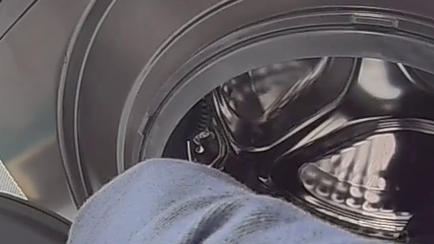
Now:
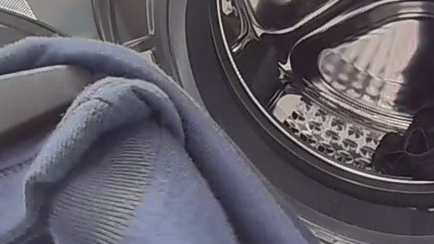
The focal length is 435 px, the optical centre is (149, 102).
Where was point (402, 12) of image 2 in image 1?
[378, 128]
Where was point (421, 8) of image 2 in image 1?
[397, 124]
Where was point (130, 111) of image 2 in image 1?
moved
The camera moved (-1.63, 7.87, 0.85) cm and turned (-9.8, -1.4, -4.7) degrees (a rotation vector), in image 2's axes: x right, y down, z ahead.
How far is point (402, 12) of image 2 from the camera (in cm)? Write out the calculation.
Same point in image 1: (378, 128)
Lens distortion: too large to triangulate
Depth ~ 47.8 cm
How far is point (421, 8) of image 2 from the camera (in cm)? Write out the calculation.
Same point in image 1: (397, 124)
Lens distortion: too large to triangulate
Depth ~ 45.9 cm
